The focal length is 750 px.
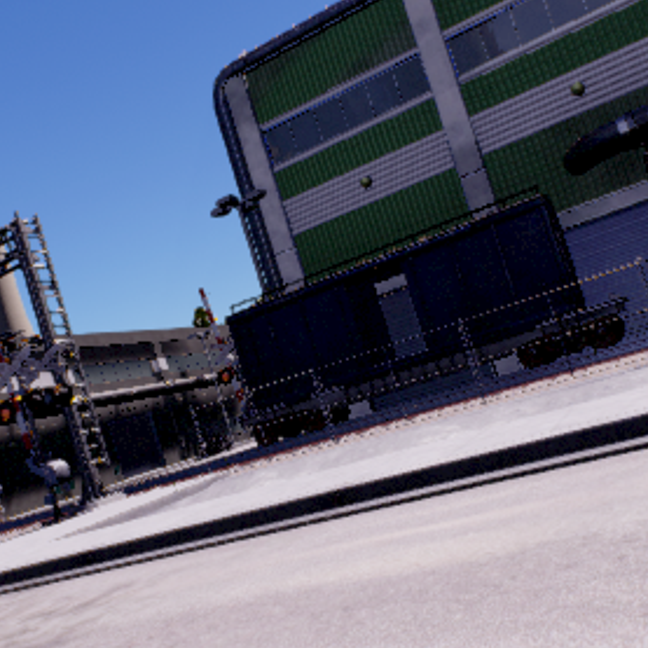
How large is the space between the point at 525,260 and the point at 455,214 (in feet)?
21.3

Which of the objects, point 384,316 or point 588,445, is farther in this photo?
point 384,316

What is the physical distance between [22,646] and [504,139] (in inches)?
967

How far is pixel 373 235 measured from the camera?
29.4 m

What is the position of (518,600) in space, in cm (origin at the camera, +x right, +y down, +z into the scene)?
(103, 147, 390)

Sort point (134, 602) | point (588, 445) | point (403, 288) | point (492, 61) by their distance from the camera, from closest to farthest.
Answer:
point (134, 602), point (588, 445), point (492, 61), point (403, 288)

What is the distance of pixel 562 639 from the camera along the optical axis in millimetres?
3220

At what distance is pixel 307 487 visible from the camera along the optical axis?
33.2ft

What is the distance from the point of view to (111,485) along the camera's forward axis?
49.0 metres

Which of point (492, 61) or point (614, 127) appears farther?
point (492, 61)

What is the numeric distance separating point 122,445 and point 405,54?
119ft

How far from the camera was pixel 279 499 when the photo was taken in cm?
947

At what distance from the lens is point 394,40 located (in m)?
28.8

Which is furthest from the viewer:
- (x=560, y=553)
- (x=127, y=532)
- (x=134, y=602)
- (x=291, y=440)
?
(x=291, y=440)

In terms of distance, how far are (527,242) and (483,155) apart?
6703mm

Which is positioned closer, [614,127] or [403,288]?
[614,127]

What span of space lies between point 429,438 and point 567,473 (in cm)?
909

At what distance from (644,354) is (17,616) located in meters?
14.2

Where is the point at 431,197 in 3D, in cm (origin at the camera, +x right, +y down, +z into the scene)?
(399, -462, 2838)

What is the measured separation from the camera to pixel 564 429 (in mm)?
7974

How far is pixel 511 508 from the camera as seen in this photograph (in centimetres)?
621

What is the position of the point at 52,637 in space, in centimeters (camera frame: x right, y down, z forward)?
(-244, 283, 649)

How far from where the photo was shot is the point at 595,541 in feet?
15.0
